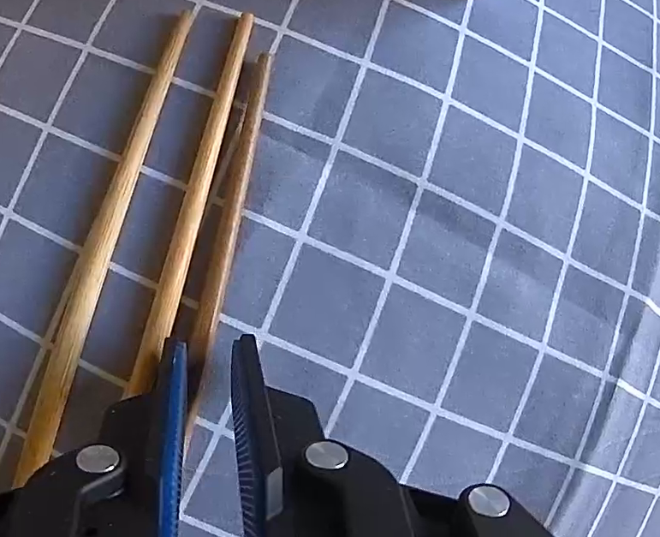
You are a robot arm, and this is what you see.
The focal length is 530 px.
What's the camera's distance to pixel 157,533? No need to be exact. Write numbers in words.

seven centimetres

Estimate the distance from the camera to pixel 573,482. No need to be exact. Write numbers in words.

fifteen centimetres

From this vantage point, how far off is pixel 215,74? No need to be exact. Write numbers in words.

fourteen centimetres

Say the depth of pixel 325,481. No need to be exact. Write numbers in words.

eight centimetres

i need the depth for pixel 582,185
No need to be exact. Write numbers in words.

fifteen centimetres

From this vantage point, how far off is pixel 103,28? No need to be exact. Write numbers in words.

fourteen centimetres

Please tell me the depth of pixel 284,305 as seen from the camera. No need to be exact. Write numbers in words.

fourteen centimetres

